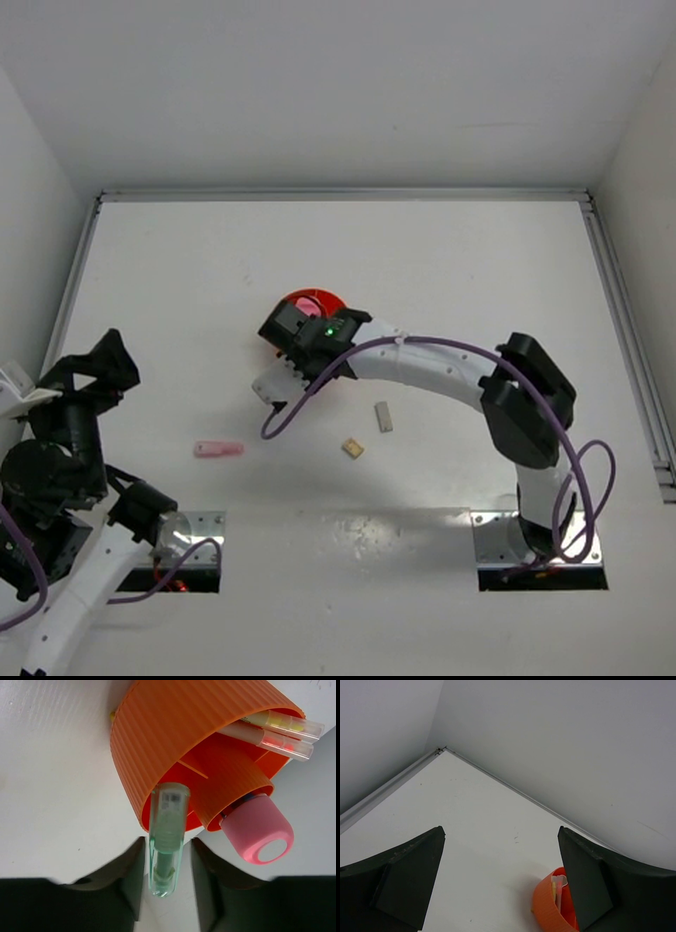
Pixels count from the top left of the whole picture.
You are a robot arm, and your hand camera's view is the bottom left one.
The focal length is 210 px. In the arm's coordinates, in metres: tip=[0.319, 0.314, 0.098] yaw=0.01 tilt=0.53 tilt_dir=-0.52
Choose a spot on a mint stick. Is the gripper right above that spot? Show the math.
Mint stick: pixel (167, 837)
Spot straight below the gripper: (112, 733)
Error right in the image ≈ -0.004 m
Error up in the image ≈ 0.030 m (measured in the arm's xy plane; from this camera angle, the point appears below the landing spot)
Image right, in the arm's axes = (cos(yaw), sin(yaw)) = (cos(0.01), sin(0.01)) = (1.000, 0.010)
Image up, in the arm's axes = (-sin(yaw), cos(yaw)) = (-0.010, 1.000)
Move = error right · image right + error up · image up = -0.004 · (1.000, 0.010) + 0.030 · (-0.010, 1.000) = (-0.004, 0.030) m
Target = tip + move = (0.319, 0.314) + (-0.004, 0.030) = (0.315, 0.344) m
Distance to move = √((-0.004)² + 0.030²) = 0.030 m
Lined up (within 0.02 m)? 0.030 ≥ 0.02, so no
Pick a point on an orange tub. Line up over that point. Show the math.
Orange tub: pixel (173, 738)
Spot straight below the gripper: (112, 733)
Error right in the image ≈ 0.022 m
Error up in the image ≈ 0.059 m (measured in the arm's xy plane; from this camera angle, the point appears below the landing spot)
Image right, in the arm's axes = (cos(yaw), sin(yaw)) = (cos(0.01), sin(0.01)) = (1.000, 0.010)
Image up, in the arm's axes = (-sin(yaw), cos(yaw)) = (-0.010, 1.000)
Move = error right · image right + error up · image up = 0.022 · (1.000, 0.010) + 0.059 · (-0.010, 1.000) = (0.021, 0.059) m
Target = tip + move = (0.319, 0.314) + (0.021, 0.059) = (0.340, 0.373) m
Distance to move = √(0.021² + 0.059²) = 0.063 m
Lined up before the move (within 0.02 m)? 0.063 ≥ 0.02, so no
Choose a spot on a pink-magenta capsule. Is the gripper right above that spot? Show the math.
Pink-magenta capsule: pixel (257, 830)
Spot straight below the gripper: (112, 733)
Error right in the image ≈ 0.054 m
Error up in the image ≈ 0.013 m (measured in the arm's xy plane; from this camera angle, the point appears below the landing spot)
Image right, in the arm's axes = (cos(yaw), sin(yaw)) = (cos(0.01), sin(0.01)) = (1.000, 0.010)
Image up, in the arm's axes = (-sin(yaw), cos(yaw)) = (-0.010, 1.000)
Move = error right · image right + error up · image up = 0.054 · (1.000, 0.010) + 0.013 · (-0.010, 1.000) = (0.054, 0.014) m
Target = tip + move = (0.319, 0.314) + (0.054, 0.014) = (0.373, 0.328) m
Distance to move = √(0.054² + 0.014²) = 0.056 m
Lined up (within 0.02 m)? 0.056 ≥ 0.02, so no
